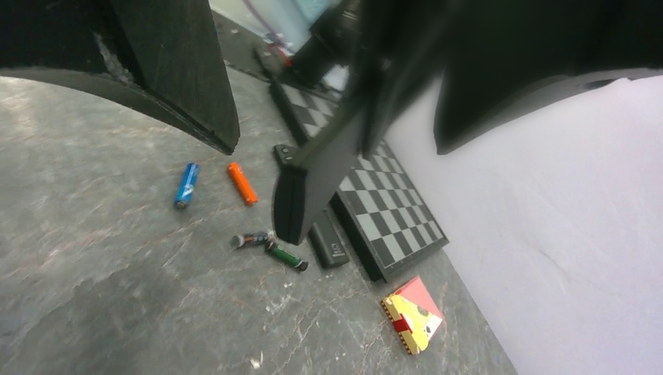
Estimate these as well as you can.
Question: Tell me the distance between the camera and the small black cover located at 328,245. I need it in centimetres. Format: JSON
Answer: {"answer_cm": 34.7}

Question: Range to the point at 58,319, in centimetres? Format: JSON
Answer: {"answer_cm": 16.2}

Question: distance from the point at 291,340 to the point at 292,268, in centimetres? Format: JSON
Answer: {"answer_cm": 6.5}

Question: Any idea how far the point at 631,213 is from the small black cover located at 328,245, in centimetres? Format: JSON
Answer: {"answer_cm": 56.6}

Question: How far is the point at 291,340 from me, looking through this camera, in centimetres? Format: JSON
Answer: {"answer_cm": 25.9}

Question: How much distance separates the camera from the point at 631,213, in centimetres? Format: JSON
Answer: {"answer_cm": 57.6}

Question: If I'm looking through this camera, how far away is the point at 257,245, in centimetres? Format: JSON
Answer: {"answer_cm": 28.9}

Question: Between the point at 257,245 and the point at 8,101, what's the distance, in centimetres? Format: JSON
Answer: {"answer_cm": 18.7}

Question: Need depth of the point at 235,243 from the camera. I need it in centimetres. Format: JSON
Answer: {"answer_cm": 26.8}

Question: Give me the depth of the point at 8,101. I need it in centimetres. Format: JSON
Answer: {"answer_cm": 20.2}

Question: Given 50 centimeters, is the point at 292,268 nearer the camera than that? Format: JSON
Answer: {"answer": true}

